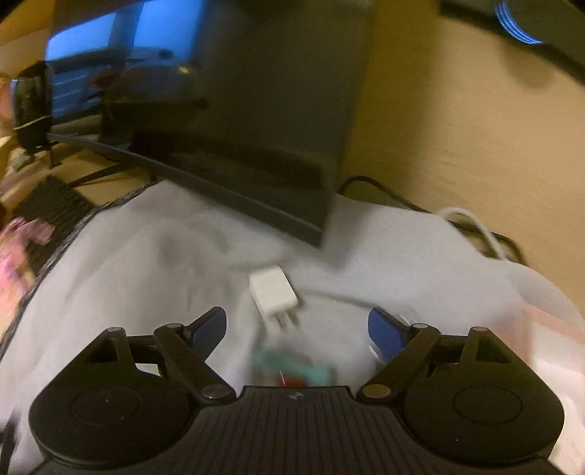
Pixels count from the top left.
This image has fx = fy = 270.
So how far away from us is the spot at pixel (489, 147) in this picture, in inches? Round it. ~9 inches
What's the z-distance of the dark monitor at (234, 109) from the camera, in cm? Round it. ~20 centimetres
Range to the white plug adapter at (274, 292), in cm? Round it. ~25 centimetres
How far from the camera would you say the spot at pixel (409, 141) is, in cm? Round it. ~27 centimetres
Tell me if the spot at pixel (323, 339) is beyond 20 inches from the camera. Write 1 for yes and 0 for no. 0
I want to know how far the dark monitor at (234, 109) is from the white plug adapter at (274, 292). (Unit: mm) ~165 millimetres
